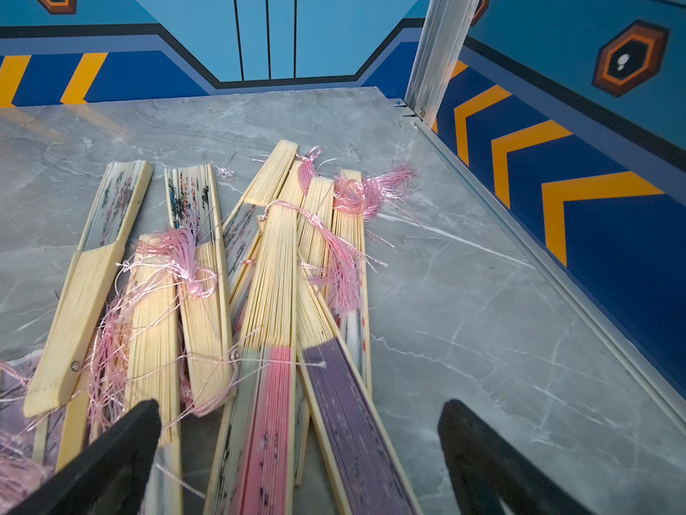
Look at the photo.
Measured along the approach axis, the fingertips are short of the folding fans at (275, 289) by 8.1 cm.
Taken left-right from the claw, the folding fans at (275, 289) is located 1.6 cm left.
